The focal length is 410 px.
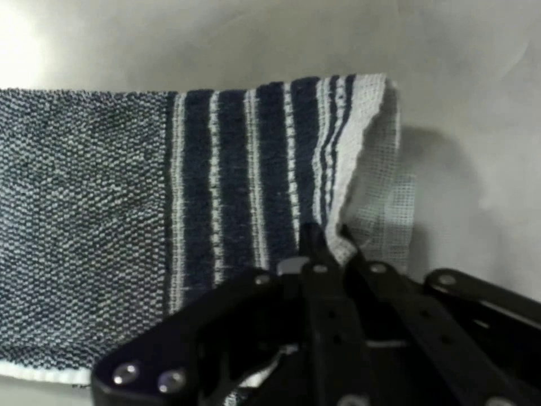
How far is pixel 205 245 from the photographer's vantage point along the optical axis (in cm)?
18.5

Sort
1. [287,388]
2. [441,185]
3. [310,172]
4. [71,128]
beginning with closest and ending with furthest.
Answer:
[287,388] < [310,172] < [71,128] < [441,185]

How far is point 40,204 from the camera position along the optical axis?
0.635 feet

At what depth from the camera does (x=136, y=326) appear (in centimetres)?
18.5

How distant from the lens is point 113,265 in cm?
18.9

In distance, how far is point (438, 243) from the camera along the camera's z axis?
22.0 centimetres

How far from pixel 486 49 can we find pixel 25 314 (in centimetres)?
26.8

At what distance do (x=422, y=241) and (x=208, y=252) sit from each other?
0.372 ft

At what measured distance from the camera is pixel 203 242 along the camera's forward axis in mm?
185

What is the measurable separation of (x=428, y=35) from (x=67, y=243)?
217mm

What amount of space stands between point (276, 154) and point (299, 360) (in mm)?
109

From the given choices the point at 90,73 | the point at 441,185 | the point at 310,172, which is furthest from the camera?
the point at 90,73

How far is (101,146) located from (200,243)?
0.225 feet

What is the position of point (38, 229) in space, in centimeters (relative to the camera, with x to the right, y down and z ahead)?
(-11.0, 1.2, 19.2)

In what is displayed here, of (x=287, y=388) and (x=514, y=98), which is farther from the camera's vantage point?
(x=514, y=98)

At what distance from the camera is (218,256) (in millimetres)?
183

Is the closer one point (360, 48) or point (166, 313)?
point (166, 313)

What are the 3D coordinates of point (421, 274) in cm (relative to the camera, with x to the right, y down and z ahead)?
(7.9, 3.7, 21.9)

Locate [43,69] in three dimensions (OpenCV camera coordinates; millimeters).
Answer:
(-144, -85, 256)

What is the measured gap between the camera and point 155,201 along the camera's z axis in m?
0.191

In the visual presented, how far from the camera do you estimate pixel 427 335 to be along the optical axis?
92 mm

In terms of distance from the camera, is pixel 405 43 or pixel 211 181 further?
pixel 405 43

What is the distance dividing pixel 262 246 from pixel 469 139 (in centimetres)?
12.8
